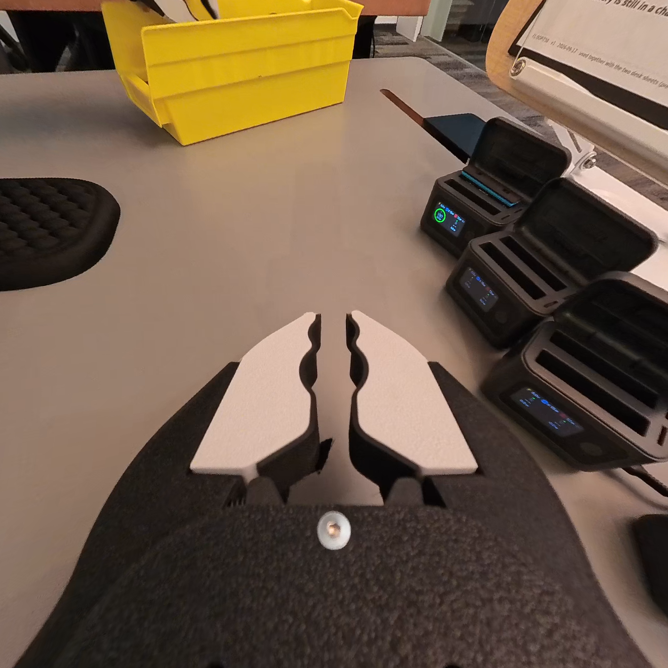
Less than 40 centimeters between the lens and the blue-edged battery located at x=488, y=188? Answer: Yes.
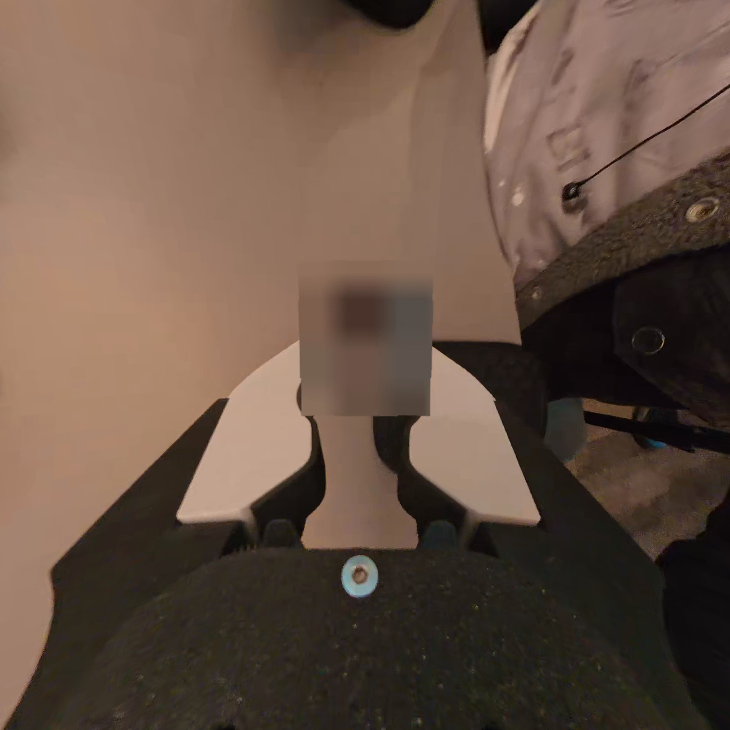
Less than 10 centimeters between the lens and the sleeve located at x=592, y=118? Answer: No.
